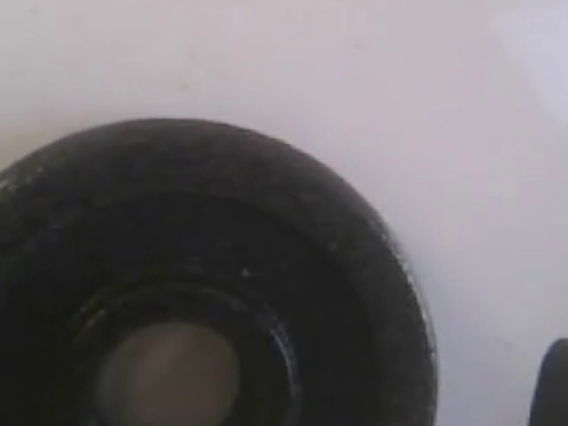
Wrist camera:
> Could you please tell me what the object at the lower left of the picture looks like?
A black disc with a round hole
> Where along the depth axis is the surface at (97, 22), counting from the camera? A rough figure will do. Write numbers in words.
six inches
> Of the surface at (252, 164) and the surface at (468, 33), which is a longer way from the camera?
the surface at (468, 33)
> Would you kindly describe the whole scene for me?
A black, ring-shaped disc with a central hole lies on a pale surface, partly cut off by the left and bottom edges of the picture. A dark shape, probably part of the gripper, shows at the lower right edge. The image is rather blurry, and there is a brighter patch at the upper right.
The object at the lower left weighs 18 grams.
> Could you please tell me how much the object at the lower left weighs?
18 grams
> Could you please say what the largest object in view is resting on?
A pale, whitish surface
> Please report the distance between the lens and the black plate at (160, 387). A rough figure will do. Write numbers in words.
six inches
